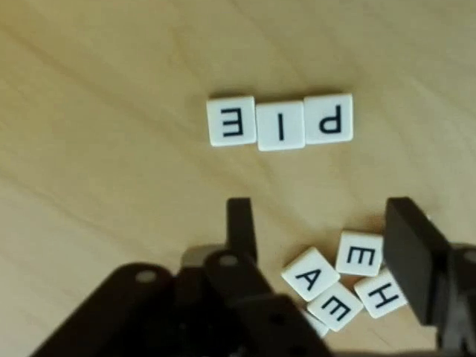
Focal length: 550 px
Q1. Would the block seen at 311,274 be in the half of this photo touching the neighbouring image if the neighbour went on the right?
A1. yes

Q2. If this picture were rotated 90 degrees counterclockwise, which of the tile seen at 281,134 or the block seen at 311,274 would be further left?
A2. the tile

Q3. Should someone behind the camera, looking the same way, grab the block seen at 311,274 with their left or right hand if they want to reach across their body?
A3. left

